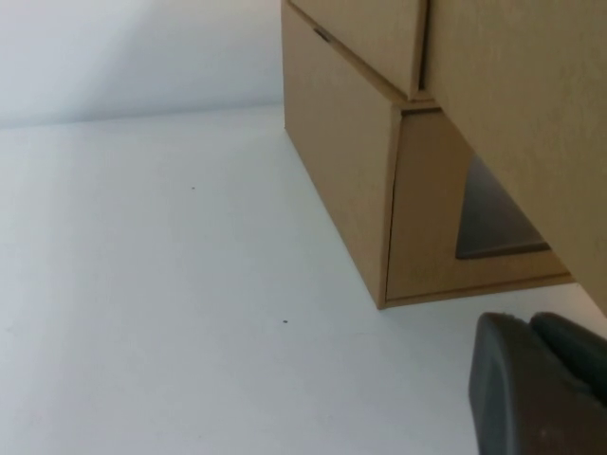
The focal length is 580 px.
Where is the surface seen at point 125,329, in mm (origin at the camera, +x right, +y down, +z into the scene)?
(-111, 60, 358)

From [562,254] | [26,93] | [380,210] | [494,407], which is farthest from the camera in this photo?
[26,93]

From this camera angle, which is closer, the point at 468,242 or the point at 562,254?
the point at 562,254

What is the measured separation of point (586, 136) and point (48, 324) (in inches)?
12.74

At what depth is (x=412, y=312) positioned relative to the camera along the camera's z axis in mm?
364

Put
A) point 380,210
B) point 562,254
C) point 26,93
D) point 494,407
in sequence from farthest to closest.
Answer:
1. point 26,93
2. point 380,210
3. point 562,254
4. point 494,407

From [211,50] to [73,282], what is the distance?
0.350 metres

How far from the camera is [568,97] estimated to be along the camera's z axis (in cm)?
17.0

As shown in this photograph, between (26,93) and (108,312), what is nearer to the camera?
(108,312)

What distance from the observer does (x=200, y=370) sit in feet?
1.071

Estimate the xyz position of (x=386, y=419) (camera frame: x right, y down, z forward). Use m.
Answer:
(0.041, 0.095, 0.294)

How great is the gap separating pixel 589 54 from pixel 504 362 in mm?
105

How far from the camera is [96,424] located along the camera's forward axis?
11.68 inches

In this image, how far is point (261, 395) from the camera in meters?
0.309

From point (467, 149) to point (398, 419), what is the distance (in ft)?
0.491

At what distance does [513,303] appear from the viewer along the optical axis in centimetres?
36.9

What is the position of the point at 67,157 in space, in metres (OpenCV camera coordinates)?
(-0.240, -0.076, 0.586)

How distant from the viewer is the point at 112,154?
23.18 inches

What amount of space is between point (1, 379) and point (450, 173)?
0.278m

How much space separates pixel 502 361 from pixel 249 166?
476 mm

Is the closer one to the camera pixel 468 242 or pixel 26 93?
pixel 468 242

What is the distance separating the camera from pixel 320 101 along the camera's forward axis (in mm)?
439

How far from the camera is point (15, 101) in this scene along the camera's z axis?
25.27 inches
